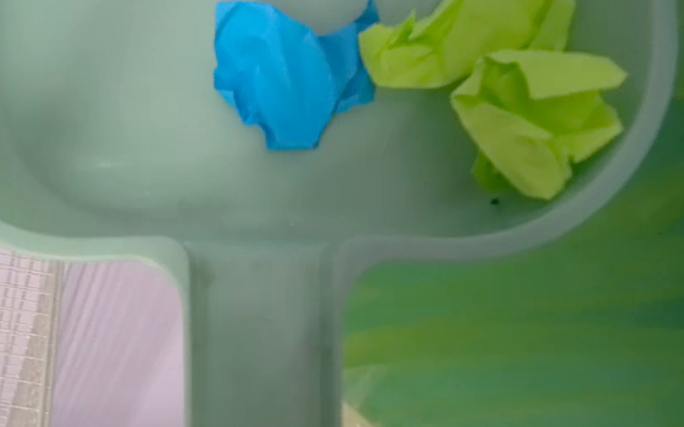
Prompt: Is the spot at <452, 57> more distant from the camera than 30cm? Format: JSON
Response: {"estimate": false}

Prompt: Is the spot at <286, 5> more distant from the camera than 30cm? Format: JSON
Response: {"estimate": false}

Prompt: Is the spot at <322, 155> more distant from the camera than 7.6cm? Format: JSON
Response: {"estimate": true}

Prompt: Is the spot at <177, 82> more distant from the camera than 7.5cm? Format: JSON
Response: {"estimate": true}

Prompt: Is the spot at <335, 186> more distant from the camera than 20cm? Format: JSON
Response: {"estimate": false}

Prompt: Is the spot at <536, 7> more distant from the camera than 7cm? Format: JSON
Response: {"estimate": true}

